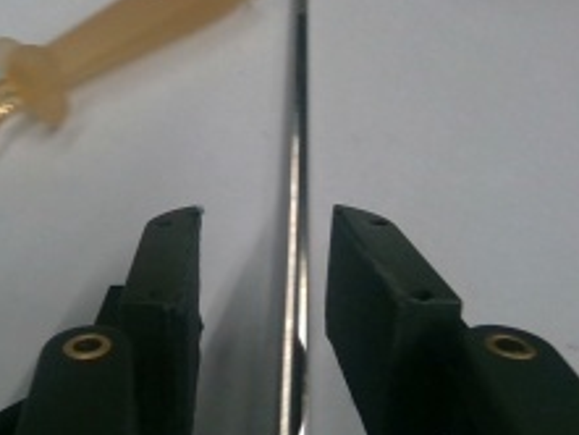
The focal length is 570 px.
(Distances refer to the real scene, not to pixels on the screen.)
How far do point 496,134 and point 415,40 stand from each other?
0.127ft

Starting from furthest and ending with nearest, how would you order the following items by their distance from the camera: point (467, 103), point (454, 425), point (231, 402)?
point (467, 103)
point (231, 402)
point (454, 425)

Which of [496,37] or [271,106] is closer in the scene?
[271,106]

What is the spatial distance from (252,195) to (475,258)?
0.056 meters

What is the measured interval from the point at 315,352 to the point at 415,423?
46 millimetres

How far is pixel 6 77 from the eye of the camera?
0.127 metres

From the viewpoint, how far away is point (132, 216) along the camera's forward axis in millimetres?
128

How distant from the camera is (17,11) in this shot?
0.151m

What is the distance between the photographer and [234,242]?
0.131 m

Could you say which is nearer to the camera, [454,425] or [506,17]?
[454,425]

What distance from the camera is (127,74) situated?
14.8 cm

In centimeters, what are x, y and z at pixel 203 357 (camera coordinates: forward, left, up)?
(11.6, 1.8, -2.9)

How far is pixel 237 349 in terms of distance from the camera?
0.389 feet

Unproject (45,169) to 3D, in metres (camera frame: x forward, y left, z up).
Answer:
(0.129, 0.058, 0.012)

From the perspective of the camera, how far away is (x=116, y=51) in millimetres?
141

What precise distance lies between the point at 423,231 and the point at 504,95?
58mm

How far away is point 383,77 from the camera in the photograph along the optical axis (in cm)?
16.8
